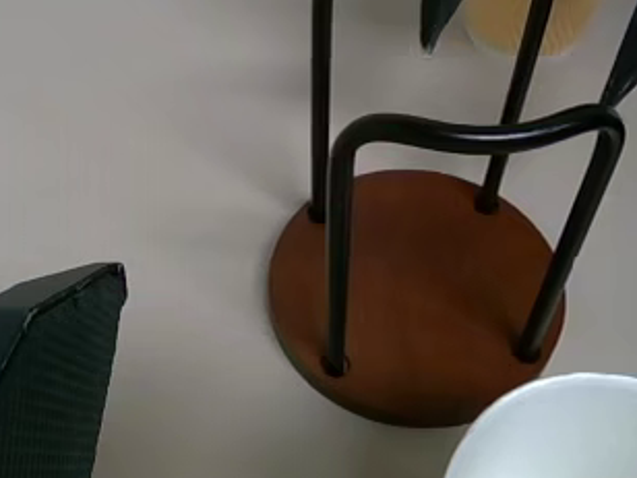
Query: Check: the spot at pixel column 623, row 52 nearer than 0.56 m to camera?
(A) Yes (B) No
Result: (A) Yes
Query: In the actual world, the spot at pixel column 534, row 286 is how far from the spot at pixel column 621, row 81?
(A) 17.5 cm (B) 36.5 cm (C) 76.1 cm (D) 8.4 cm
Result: (D) 8.4 cm
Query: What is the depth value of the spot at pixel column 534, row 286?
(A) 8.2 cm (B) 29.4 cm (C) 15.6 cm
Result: (B) 29.4 cm
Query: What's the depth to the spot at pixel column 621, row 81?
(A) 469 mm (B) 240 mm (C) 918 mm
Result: (B) 240 mm
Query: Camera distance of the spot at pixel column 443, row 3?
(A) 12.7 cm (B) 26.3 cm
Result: (B) 26.3 cm
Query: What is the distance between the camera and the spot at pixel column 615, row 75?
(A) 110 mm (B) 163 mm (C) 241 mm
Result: (C) 241 mm
